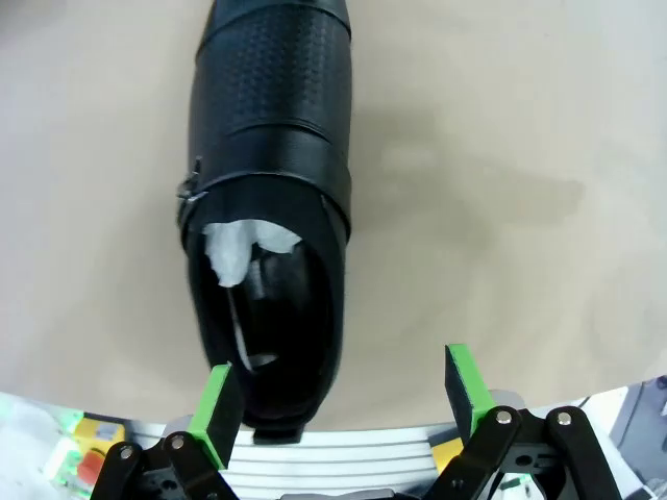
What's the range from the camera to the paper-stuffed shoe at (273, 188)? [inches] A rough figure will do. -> Roughly 5 inches
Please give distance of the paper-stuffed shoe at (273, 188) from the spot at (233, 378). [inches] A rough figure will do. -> Roughly 3 inches
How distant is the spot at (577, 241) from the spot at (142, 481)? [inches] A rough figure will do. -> Roughly 12 inches
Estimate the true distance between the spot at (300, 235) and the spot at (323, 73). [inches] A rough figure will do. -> Roughly 3 inches
